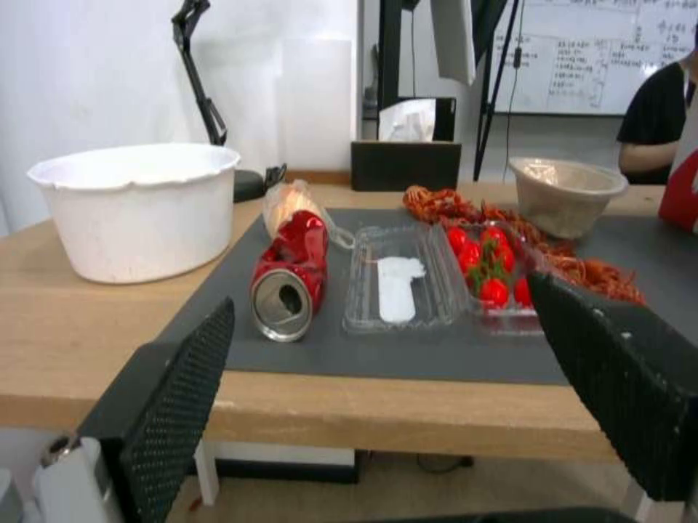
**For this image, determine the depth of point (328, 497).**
Along the camera's viewing axis, point (328, 497) is 44.7 in out.

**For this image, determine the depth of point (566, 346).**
Along the camera's viewing axis, point (566, 346) is 3.9 in out.

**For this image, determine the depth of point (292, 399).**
Along the camera's viewing axis, point (292, 399) is 10.0 in out.

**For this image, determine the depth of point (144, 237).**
Along the camera's viewing axis, point (144, 237) is 15.2 in out.

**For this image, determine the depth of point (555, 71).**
Along the camera's viewing axis, point (555, 71) is 98.9 in out.

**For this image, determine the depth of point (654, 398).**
Along the camera's viewing axis, point (654, 398) is 2.7 in out.

